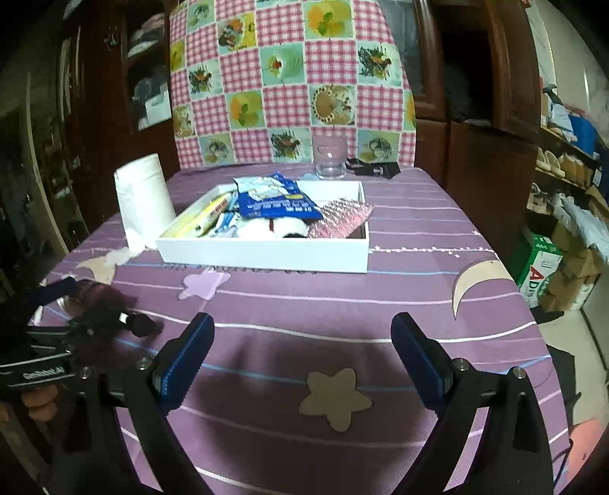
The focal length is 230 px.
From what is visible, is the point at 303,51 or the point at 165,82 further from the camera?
the point at 165,82

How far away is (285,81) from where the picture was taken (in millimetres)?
489

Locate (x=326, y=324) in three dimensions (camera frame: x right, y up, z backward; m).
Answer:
(0.021, -0.062, -0.193)

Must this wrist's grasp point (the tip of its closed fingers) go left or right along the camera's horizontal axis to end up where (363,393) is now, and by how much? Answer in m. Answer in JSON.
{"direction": "right", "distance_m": 0.042}

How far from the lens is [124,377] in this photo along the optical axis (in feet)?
0.182

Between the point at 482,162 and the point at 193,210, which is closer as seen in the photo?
the point at 193,210

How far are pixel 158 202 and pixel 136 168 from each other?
0.066 meters

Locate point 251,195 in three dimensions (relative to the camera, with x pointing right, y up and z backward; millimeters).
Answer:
(-71, 80, -320)

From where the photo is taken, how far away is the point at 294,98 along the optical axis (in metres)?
0.522

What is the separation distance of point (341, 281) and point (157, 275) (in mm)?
235

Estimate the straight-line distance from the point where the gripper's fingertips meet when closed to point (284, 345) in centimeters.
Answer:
6.4

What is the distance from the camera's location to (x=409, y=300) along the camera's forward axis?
8.01 inches

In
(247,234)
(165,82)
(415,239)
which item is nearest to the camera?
(247,234)

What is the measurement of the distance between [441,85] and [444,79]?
23mm

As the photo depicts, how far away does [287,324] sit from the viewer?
19.6cm

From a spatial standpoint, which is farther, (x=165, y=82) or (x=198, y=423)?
(x=165, y=82)

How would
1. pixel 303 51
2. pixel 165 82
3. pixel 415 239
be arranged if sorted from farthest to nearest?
pixel 165 82
pixel 303 51
pixel 415 239

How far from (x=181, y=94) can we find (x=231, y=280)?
68.3cm

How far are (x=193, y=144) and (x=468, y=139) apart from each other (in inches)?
33.79

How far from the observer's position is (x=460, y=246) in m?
0.261

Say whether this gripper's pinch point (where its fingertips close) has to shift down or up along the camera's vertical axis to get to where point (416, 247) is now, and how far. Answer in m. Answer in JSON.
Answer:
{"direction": "up", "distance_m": 0.042}

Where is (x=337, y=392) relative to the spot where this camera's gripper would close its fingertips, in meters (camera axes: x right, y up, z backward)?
(0.024, -0.061, -0.011)

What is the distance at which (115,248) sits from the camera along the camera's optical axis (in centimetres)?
34.6

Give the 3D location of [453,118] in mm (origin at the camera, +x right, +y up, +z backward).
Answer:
(419, 367, -468)

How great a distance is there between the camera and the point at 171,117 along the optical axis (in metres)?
0.636

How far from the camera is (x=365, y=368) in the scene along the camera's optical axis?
15.4 centimetres

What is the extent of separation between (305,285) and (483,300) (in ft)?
0.623
